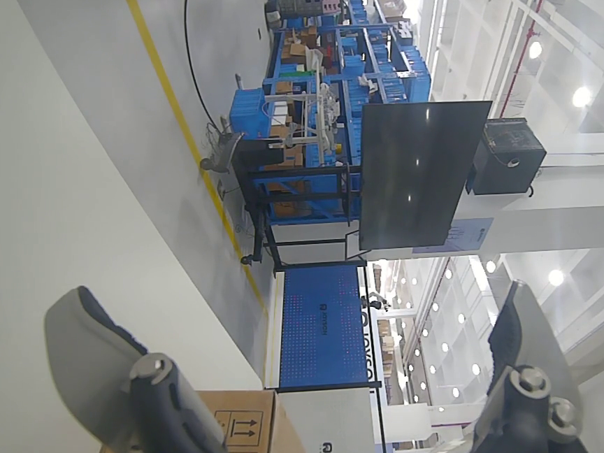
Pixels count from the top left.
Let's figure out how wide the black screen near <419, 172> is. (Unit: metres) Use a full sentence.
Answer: The black screen near <419, 172> is roughly 0.78 metres across.
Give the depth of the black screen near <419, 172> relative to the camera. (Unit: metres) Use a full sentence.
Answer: In this image, the depth of the black screen near <419, 172> is roughly 2.41 metres.
